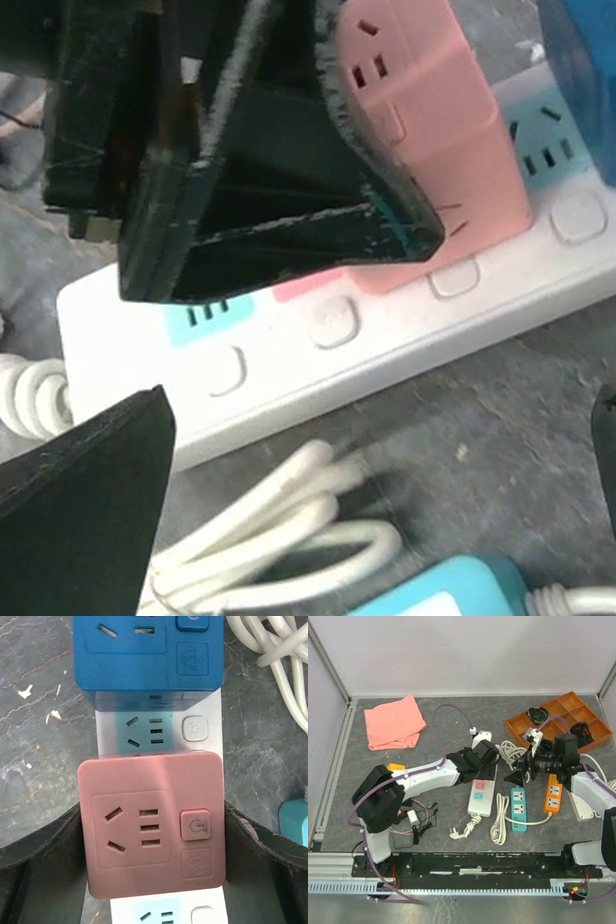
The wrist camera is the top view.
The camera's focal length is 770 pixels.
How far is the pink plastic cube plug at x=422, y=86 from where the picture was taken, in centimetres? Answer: Somewhere near 19 centimetres.
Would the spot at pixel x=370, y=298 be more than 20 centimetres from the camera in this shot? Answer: Yes.
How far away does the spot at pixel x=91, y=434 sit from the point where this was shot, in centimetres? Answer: Around 12 centimetres.
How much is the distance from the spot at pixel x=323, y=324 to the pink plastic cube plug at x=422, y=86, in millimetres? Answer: Close to 91 millimetres.
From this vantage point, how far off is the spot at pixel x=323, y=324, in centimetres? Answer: It's roughly 26 centimetres from the lens.
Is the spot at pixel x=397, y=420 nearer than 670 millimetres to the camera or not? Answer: Yes.
